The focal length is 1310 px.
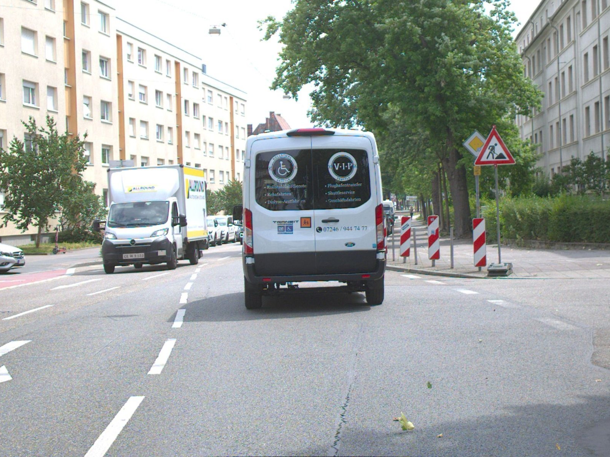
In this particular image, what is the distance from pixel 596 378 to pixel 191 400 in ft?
11.4

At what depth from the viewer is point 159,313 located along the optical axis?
18345 mm

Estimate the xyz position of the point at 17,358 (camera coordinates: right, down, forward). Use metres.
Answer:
(-2.94, 1.33, 13.37)

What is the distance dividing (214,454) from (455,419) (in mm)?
1926

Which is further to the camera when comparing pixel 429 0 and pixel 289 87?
pixel 289 87

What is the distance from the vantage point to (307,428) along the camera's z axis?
8.79 m

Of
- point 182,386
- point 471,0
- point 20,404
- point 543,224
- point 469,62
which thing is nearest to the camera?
point 20,404

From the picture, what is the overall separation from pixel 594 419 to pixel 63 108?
6511cm

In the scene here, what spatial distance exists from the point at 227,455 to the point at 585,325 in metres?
7.89

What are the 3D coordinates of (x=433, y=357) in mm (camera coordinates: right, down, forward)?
(1237, 1233, 12555)

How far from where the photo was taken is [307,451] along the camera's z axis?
808cm

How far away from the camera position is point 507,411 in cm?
950

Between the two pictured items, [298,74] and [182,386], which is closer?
[182,386]

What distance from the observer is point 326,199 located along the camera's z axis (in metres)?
17.4

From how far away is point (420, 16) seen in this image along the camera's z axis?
51534mm

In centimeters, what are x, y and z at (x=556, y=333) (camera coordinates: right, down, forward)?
(278, 115, 1447)

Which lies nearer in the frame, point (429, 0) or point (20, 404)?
point (20, 404)

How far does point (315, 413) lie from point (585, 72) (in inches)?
2843

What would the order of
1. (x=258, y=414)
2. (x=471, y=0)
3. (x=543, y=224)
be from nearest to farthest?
1. (x=258, y=414)
2. (x=543, y=224)
3. (x=471, y=0)

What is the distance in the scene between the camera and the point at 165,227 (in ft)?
123

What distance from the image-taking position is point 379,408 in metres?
9.63

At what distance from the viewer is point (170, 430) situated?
8.78m

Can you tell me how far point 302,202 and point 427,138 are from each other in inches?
1932
